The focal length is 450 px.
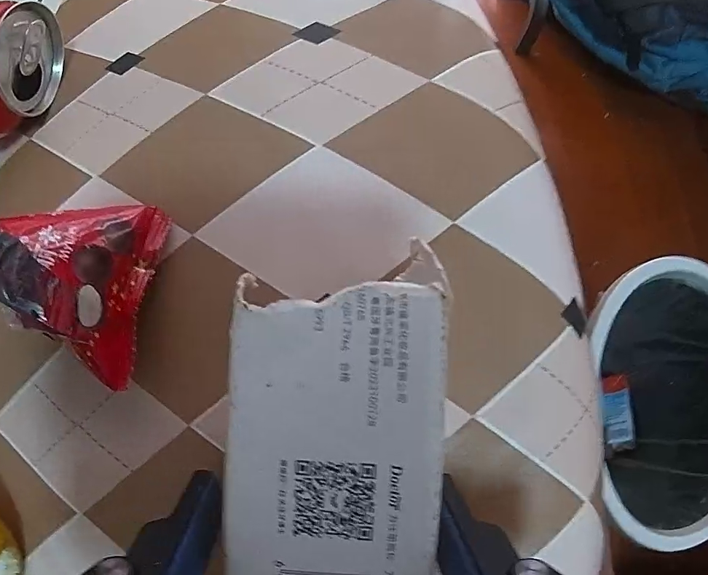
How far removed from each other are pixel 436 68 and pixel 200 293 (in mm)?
120

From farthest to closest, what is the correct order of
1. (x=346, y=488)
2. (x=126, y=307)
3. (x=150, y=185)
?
(x=150, y=185) → (x=126, y=307) → (x=346, y=488)

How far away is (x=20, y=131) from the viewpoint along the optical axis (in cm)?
15.4

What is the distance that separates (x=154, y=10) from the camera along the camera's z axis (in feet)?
0.56

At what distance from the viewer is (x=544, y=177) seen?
0.487 ft

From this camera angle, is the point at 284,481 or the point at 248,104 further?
the point at 248,104

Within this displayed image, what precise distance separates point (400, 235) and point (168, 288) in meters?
0.07

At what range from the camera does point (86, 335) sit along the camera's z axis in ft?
0.34

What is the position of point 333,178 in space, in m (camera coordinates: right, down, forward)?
(-0.006, -0.035, 0.143)

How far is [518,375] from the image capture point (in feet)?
0.41

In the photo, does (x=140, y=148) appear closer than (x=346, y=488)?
No

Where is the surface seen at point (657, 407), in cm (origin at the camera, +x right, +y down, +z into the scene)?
(38.1, 12.8, 45.2)

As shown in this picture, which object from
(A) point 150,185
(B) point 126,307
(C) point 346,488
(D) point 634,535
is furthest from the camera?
(D) point 634,535

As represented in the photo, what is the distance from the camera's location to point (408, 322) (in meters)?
0.10

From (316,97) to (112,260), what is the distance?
9.0cm

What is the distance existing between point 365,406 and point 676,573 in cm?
78.2

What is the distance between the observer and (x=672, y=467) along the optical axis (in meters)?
0.38

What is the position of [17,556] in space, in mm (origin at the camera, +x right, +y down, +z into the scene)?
(-118, 89, 103)

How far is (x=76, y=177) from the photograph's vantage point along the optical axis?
0.477 ft

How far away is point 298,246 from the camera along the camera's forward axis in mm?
137

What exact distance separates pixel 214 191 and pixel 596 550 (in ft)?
0.58

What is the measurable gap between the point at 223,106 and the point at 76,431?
125 millimetres
